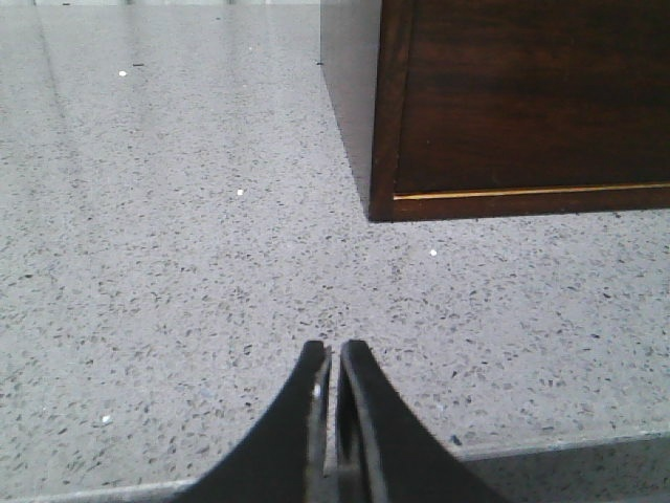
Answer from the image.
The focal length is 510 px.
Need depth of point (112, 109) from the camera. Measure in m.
It's roughly 0.356 meters from the lens.
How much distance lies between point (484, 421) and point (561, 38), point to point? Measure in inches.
I get 5.9 inches.
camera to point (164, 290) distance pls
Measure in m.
Estimated at 0.205 meters.
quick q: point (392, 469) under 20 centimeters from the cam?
yes
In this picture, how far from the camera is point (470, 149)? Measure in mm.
It's roughly 230 millimeters from the lens.
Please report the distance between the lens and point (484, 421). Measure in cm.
15.8 centimeters or so.
